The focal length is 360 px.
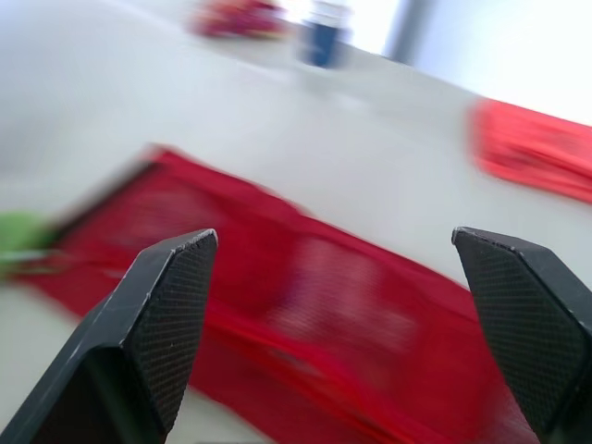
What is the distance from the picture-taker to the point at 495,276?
81mm

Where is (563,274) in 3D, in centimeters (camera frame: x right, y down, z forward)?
(5.1, 1.0, 6.7)

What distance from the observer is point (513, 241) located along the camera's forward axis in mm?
80

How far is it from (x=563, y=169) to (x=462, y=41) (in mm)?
555

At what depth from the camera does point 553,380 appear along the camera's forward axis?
63 millimetres

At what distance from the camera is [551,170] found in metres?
0.41

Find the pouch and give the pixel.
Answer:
(305,305)

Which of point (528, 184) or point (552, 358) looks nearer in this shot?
point (552, 358)

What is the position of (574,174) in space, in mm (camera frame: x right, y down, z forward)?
(313, -53, 398)

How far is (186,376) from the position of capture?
7.6 cm

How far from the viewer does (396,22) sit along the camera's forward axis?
2.730 ft

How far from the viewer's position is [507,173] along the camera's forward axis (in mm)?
414

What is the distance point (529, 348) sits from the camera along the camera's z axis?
0.07 meters

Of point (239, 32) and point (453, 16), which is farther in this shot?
point (453, 16)

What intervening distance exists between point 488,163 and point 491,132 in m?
0.05

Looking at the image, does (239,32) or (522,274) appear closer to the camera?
(522,274)

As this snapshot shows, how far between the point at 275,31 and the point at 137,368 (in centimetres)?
58.0

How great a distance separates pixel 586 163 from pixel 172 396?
0.48 m
